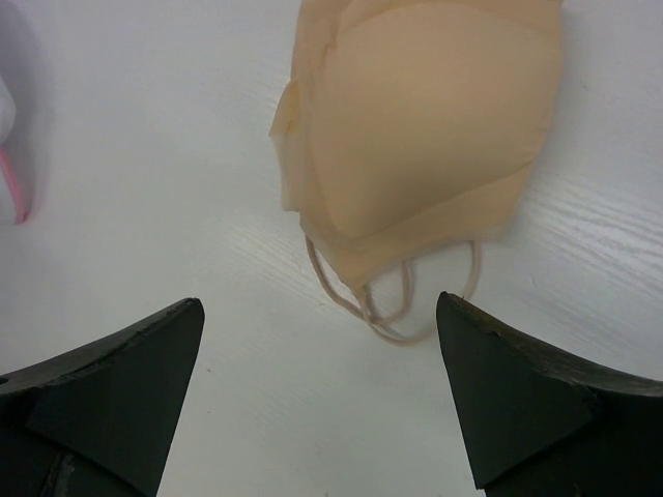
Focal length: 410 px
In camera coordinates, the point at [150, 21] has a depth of 0.302 meters.
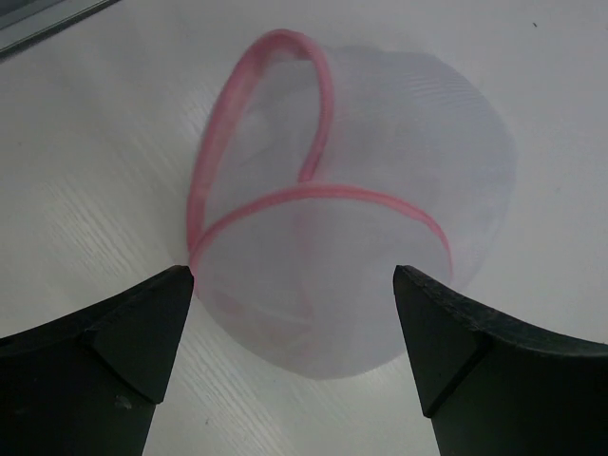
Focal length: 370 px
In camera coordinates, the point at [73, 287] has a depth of 0.227 meters.
